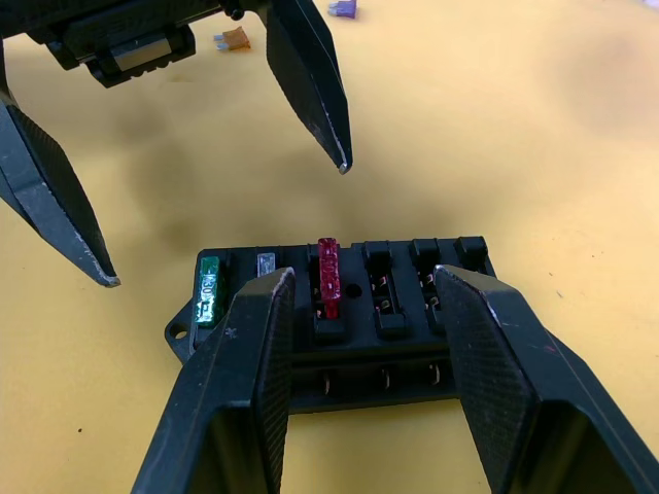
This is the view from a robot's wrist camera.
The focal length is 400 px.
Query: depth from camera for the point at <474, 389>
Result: About 7.6 cm
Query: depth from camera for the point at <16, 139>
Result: About 9.6 cm
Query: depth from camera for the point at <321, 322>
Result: About 11.1 cm
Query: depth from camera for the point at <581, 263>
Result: About 15.9 cm
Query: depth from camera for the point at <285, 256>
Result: About 12.0 cm
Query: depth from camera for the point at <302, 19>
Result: About 12.5 cm
